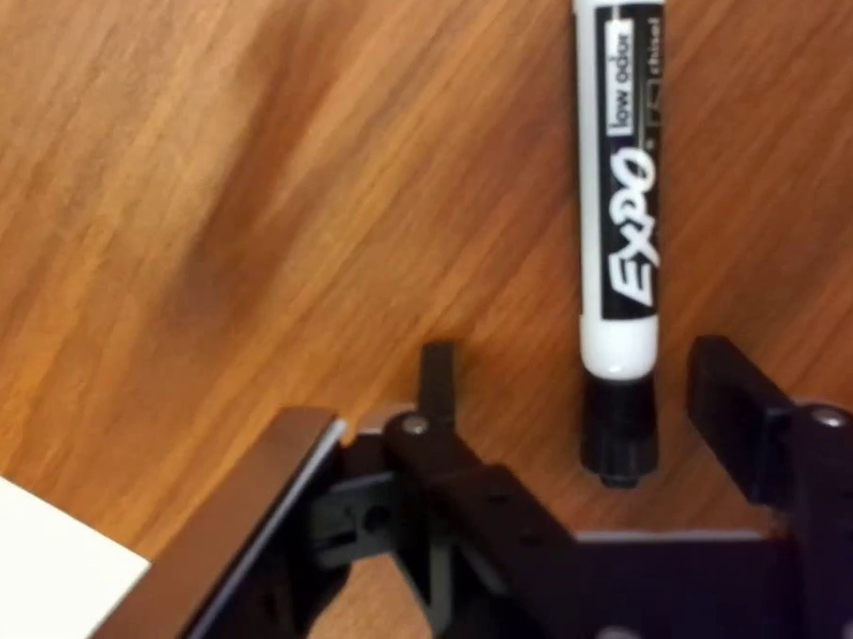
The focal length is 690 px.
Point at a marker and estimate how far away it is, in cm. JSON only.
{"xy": [621, 343], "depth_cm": 15.1}
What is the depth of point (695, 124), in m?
0.149
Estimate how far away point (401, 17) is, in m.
0.147
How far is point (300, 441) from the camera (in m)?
0.114
